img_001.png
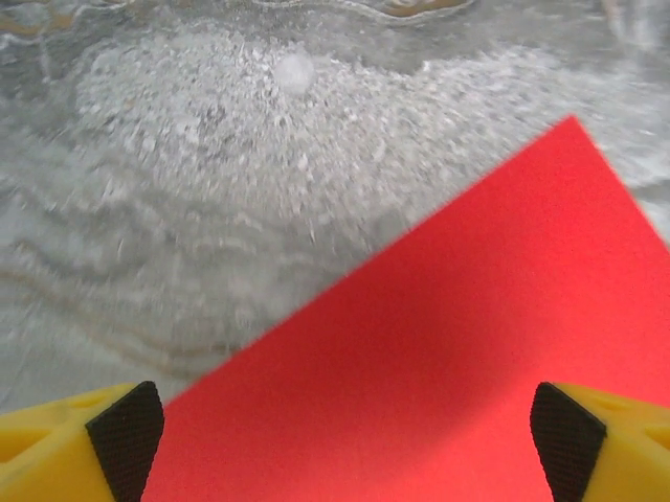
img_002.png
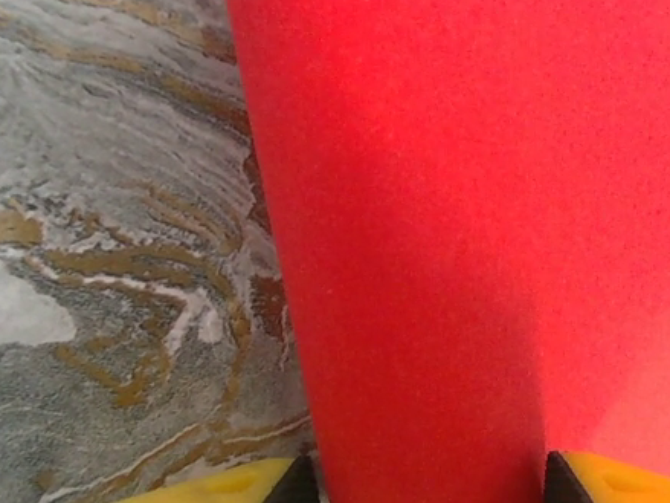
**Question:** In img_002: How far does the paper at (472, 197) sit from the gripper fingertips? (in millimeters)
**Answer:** From the end effector fingertips to the paper at (472, 197) it is 45 mm.

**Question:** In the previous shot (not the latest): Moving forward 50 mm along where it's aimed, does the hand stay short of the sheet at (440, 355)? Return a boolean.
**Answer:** False

